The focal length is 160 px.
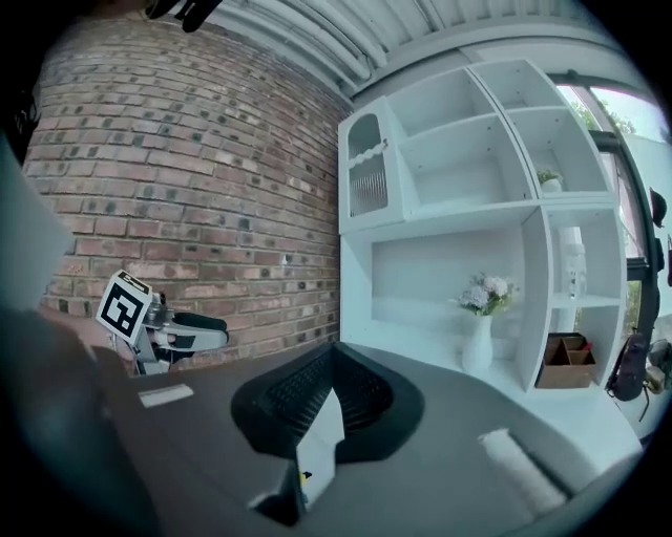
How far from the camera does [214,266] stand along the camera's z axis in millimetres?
444

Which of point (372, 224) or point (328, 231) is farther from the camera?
point (328, 231)

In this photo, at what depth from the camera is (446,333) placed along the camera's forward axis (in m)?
0.564

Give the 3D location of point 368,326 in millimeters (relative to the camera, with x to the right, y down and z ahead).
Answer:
(184, 332, 820)

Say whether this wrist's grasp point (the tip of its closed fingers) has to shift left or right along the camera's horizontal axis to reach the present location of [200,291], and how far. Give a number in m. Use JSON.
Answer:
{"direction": "left", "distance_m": 0.415}

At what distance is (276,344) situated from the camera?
59.1cm

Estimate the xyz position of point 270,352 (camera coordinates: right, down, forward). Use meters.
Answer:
(-0.259, 0.353, 0.569)

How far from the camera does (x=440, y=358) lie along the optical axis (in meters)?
0.500

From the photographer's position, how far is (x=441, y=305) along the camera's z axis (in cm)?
66.1

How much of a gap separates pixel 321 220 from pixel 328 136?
578mm

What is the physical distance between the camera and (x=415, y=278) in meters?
0.757

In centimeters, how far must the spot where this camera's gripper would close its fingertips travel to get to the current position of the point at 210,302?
51.2

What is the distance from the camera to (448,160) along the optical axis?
0.525 meters

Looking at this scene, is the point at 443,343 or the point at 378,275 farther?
the point at 378,275

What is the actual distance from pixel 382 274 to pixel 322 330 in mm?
447

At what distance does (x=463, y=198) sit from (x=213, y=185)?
0.970m

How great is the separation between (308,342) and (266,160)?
83.5 centimetres

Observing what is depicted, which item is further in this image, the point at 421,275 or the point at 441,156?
the point at 421,275

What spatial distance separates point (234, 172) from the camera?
18.74 inches

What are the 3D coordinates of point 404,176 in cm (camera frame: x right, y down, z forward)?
(26.2, -33.3, 51.5)

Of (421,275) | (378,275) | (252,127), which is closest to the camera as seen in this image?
(252,127)

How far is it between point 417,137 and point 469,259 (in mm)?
553

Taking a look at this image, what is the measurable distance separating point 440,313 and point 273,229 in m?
0.843

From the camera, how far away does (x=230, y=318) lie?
47.2cm

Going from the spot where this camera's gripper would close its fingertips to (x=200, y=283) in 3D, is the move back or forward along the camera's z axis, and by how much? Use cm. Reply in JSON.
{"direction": "forward", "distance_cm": 30.2}

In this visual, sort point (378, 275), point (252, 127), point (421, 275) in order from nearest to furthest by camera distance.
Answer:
point (252, 127), point (421, 275), point (378, 275)

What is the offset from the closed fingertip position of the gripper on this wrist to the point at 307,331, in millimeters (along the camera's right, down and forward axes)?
(-121, 258, 600)
